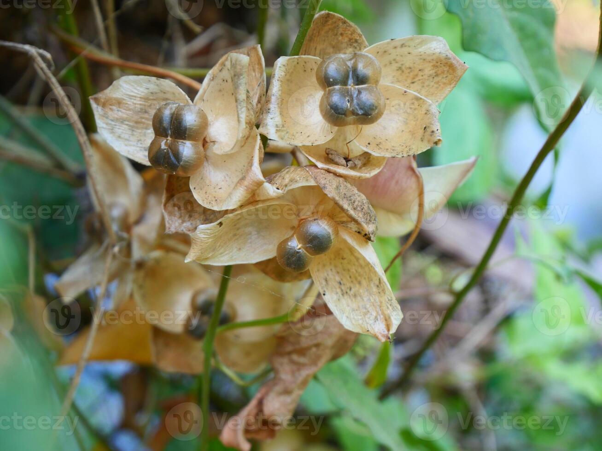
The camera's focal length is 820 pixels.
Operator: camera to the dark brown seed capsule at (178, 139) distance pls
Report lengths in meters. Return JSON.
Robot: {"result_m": 0.129}
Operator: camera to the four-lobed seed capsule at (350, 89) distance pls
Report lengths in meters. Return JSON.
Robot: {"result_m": 0.128}
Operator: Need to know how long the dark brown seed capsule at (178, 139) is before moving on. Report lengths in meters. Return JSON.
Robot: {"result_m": 0.011}
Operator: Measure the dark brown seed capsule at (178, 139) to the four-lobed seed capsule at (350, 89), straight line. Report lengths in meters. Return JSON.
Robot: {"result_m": 0.028}
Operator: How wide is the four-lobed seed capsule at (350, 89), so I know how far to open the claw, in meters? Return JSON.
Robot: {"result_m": 0.011}
